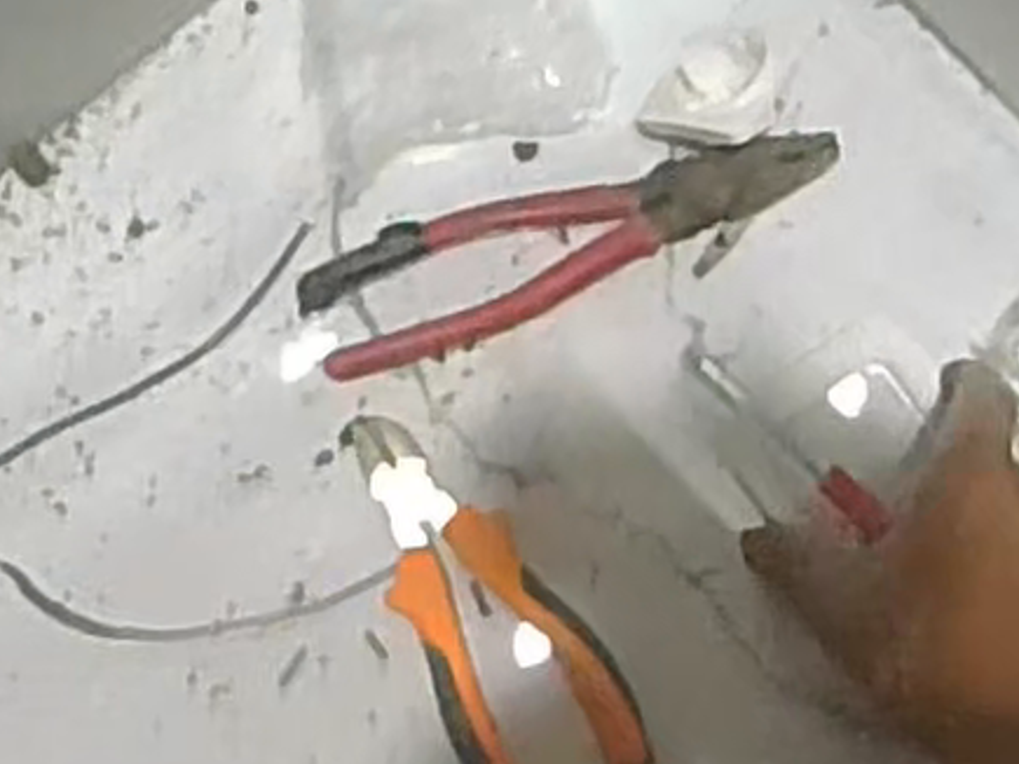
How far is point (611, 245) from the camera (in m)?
0.587
